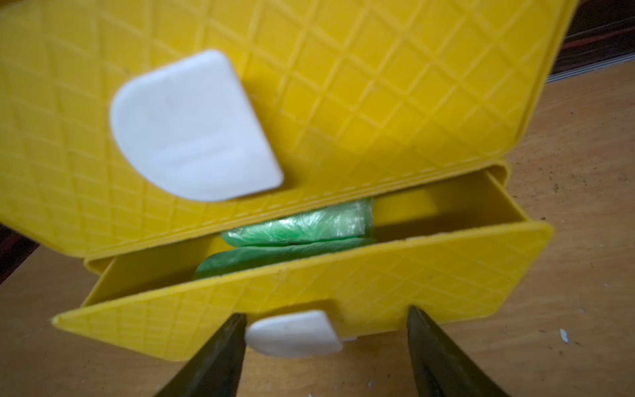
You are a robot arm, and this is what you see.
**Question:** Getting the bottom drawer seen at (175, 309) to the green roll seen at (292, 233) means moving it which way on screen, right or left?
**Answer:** right

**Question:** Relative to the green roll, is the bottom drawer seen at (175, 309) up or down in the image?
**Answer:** down

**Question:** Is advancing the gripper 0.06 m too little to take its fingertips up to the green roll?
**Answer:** no

